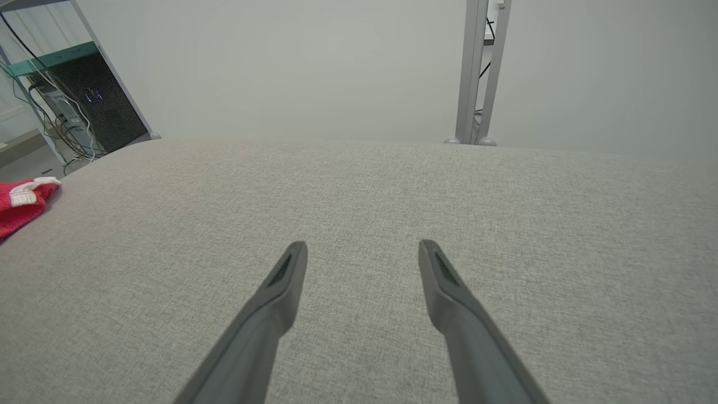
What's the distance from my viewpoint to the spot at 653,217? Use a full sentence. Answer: The spot at 653,217 lies at roughly 7.8 in from the camera.
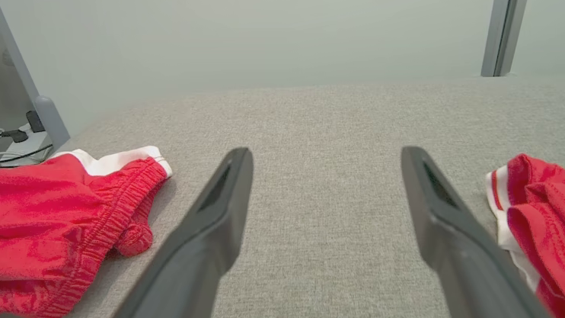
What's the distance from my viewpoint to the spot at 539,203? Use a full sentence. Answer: The spot at 539,203 lies at roughly 7.8 in from the camera.
